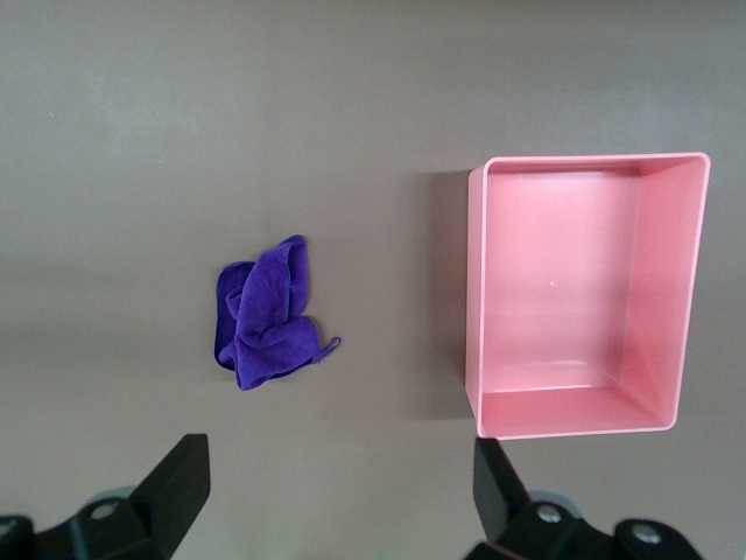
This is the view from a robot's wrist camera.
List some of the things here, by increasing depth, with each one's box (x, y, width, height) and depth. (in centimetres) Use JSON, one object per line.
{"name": "purple cloth", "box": [214, 235, 126, 156], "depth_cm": 53.5}
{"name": "pink plastic bin", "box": [466, 153, 244, 286], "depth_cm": 58.9}

